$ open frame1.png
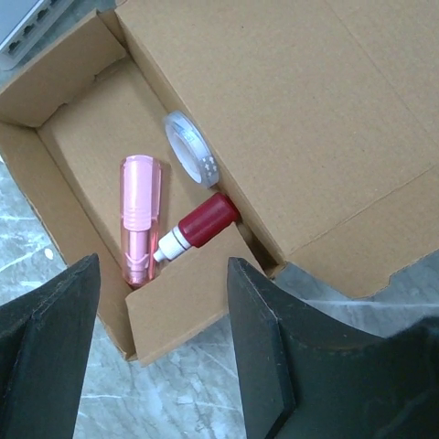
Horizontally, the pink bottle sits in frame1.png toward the left.
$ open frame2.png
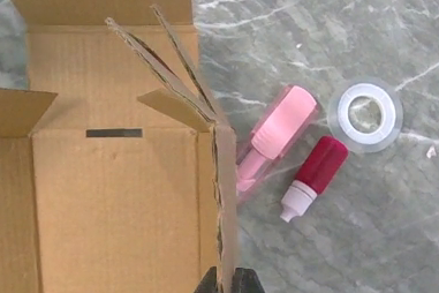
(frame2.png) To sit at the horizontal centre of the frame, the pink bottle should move left.
